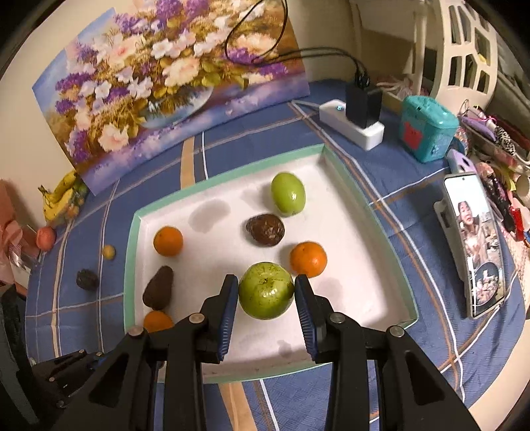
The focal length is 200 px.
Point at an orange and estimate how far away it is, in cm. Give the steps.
Position in the image: (308, 259)
Edge pixels: (289, 259), (327, 259)
Size in the image = 327 - 289 = 38 px
Real size ≈ 3.4 cm
Depth = focal length * real size / size in the image = 200 * 3.4 / 38 = 17.9 cm
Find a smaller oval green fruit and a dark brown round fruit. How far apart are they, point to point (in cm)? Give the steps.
Smaller oval green fruit: at (288, 194), depth ≈ 20.6 cm
Dark brown round fruit: at (265, 229), depth ≈ 20.1 cm
Offset in the image plane ≈ 4.3 cm
Depth offset = 20.6 - 20.1 = 0.5 cm
Straight-line distance = sqrt(offset in the image plane^2 + depth offset^2) = sqrt(4.3^2 + 0.5^2) = 4.3 cm
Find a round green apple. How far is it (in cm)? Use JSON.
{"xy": [267, 290], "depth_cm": 10.8}
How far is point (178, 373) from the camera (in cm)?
4.6
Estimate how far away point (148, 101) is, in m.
0.299
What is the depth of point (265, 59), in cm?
29.9
